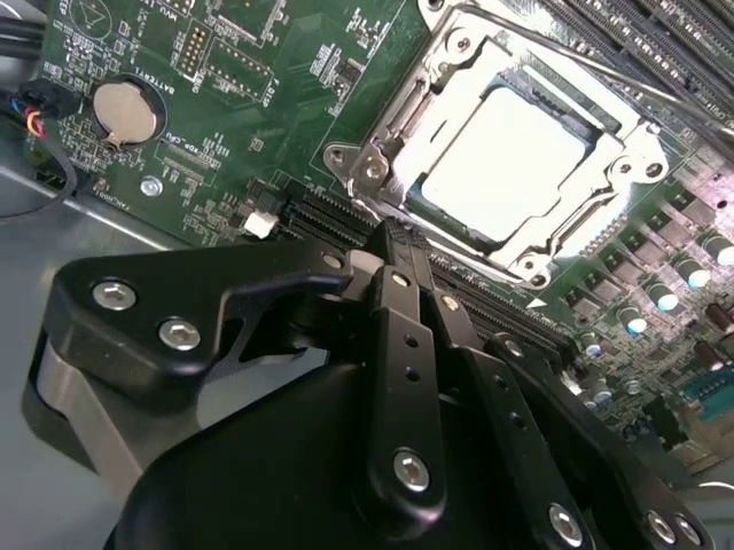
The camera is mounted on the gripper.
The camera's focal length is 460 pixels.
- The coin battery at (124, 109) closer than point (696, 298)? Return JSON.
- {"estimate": true}
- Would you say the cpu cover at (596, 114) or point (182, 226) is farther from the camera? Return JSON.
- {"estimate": "point (182, 226)"}
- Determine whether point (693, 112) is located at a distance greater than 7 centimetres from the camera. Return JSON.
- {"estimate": true}
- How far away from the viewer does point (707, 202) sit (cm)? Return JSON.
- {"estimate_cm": 16.1}
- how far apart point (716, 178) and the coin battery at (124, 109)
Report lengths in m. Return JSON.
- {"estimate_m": 0.200}
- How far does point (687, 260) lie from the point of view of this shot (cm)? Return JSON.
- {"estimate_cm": 17.3}
